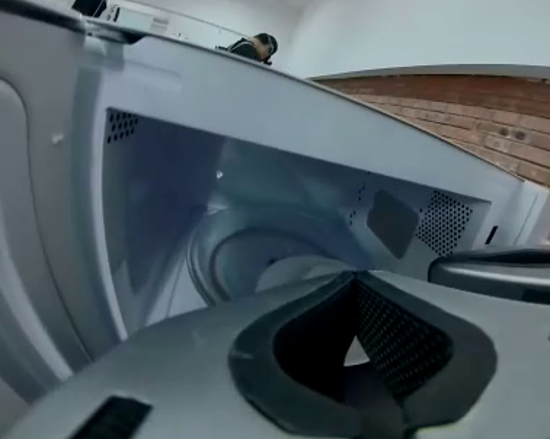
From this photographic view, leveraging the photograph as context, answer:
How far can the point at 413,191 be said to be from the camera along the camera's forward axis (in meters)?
0.244

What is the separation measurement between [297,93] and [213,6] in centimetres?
476.6

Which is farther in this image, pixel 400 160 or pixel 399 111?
pixel 399 111

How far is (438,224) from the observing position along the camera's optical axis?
20.4 cm

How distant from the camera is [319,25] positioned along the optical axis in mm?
2113

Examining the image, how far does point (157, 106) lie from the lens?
8.4 cm

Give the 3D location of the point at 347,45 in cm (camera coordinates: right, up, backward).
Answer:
(52.5, 146.3, -141.2)

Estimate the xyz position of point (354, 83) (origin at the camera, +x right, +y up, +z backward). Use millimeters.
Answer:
(604, 1116, -1492)

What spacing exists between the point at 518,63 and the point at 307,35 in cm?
311.5

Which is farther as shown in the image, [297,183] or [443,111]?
[443,111]

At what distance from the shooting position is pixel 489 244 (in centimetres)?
16.5

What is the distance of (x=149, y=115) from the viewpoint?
0.085 m

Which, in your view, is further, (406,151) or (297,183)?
(297,183)

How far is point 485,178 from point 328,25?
2.771m

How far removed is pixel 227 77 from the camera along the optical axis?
80mm

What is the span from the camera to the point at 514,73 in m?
0.349

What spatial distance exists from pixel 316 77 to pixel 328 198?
86.41 inches
